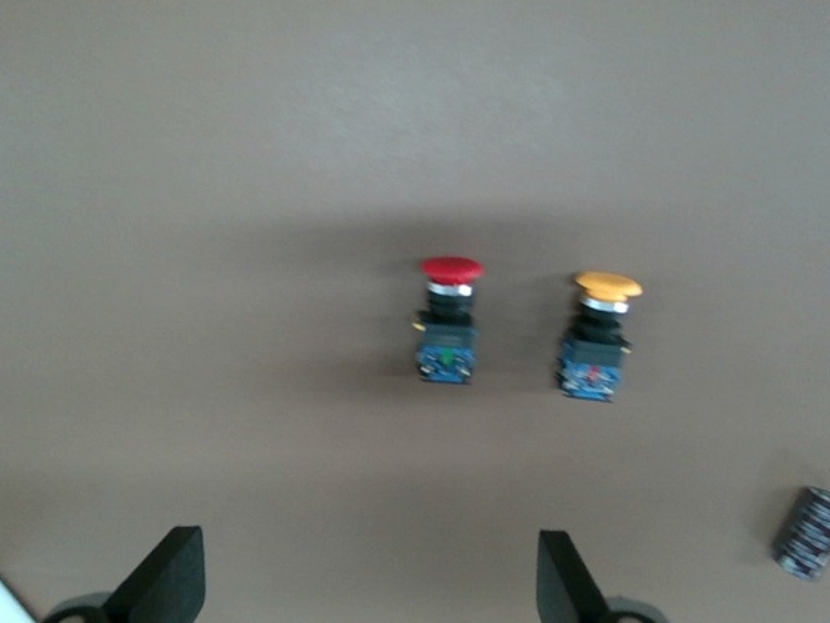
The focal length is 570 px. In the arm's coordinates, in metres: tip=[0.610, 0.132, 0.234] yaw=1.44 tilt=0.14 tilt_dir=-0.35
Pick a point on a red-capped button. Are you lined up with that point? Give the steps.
Red-capped button: pixel (447, 324)
Where the gripper would land: (404, 336)
Gap right in the image ≈ 0.028 m
Gap up in the image ≈ 0.015 m
Image right, in the arm's axes = (cos(yaw), sin(yaw)) = (cos(1.44), sin(1.44)) = (0.130, 0.991)
Image up, in the arm's axes = (-sin(yaw), cos(yaw)) = (-0.991, 0.130)
Move = gap right · image right + gap up · image up = 0.028 · (0.130, 0.991) + 0.015 · (-0.991, 0.130) = (-0.011, 0.030) m
Target = tip + move = (0.610, 0.132) + (-0.011, 0.030) = (0.599, 0.162) m
Length of the move = √((-0.011)² + 0.030²) = 0.032 m
Lined up (within 0.02 m)? 0.032 ≥ 0.02, so no
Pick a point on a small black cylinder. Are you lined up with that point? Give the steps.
Small black cylinder: pixel (812, 533)
Where the gripper would land: (404, 336)
Gap right in the image ≈ 0.293 m
Gap up in the image ≈ -0.145 m
Image right, in the arm's axes = (cos(yaw), sin(yaw)) = (cos(1.44), sin(1.44)) = (0.130, 0.991)
Image up, in the arm's axes = (-sin(yaw), cos(yaw)) = (-0.991, 0.130)
Move = gap right · image right + gap up · image up = 0.293 · (0.130, 0.991) + (-0.145) · (-0.991, 0.130) = (0.182, 0.272) m
Target = tip + move = (0.610, 0.132) + (0.182, 0.272) = (0.792, 0.404) m
Length of the move = √(0.182² + 0.272²) = 0.327 m
Lined up (within 0.02 m)? 0.327 ≥ 0.02, so no
